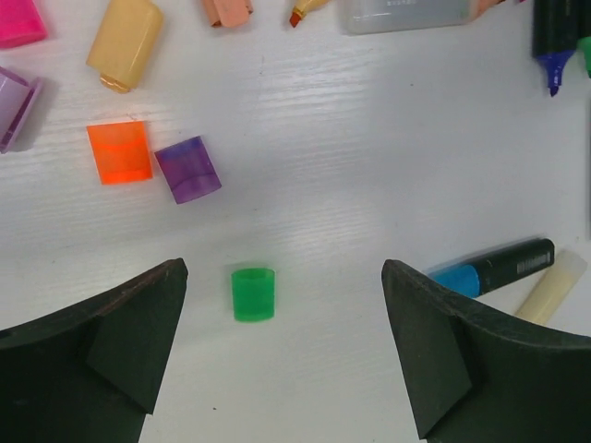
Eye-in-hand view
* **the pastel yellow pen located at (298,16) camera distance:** 18.9 centimetres.
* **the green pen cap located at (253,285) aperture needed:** 2.5 centimetres.
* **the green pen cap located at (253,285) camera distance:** 22.0 centimetres.
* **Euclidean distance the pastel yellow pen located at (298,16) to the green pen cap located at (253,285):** 15.3 centimetres.
